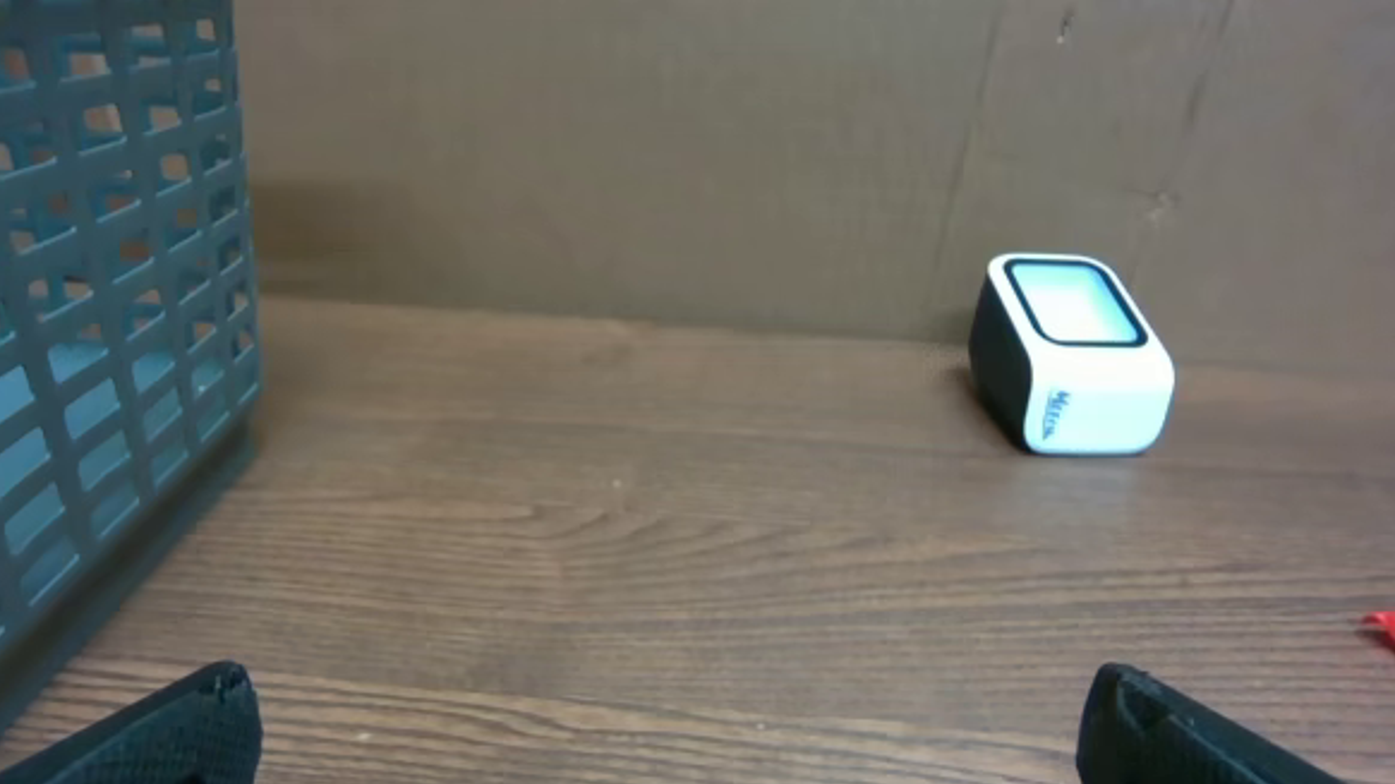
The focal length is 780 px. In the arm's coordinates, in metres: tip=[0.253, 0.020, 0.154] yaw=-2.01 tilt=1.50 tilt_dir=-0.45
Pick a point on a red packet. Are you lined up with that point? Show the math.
Red packet: pixel (1389, 622)
Going straight down, the gripper lands: below the image
Gap right in the image ~ 0.333 m
Gap up in the image ~ 0.186 m
Image right, in the arm's axes = (cos(yaw), sin(yaw)) = (cos(-2.01), sin(-2.01)) = (-0.425, -0.905)
Image up, in the arm's axes = (-sin(yaw), cos(yaw)) = (0.905, -0.425)
Move = gap right * image right + gap up * image up = 0.333 * (-0.425, -0.905) + 0.186 * (0.905, -0.425) = (0.027, -0.380) m
Target = tip + move = (0.253, 0.020) + (0.027, -0.380) = (0.280, -0.360) m
Length of the move = sqrt(0.027**2 + (-0.380)**2) = 0.381 m
Lined up (within 0.02 m)? 0.381 >= 0.02, so no
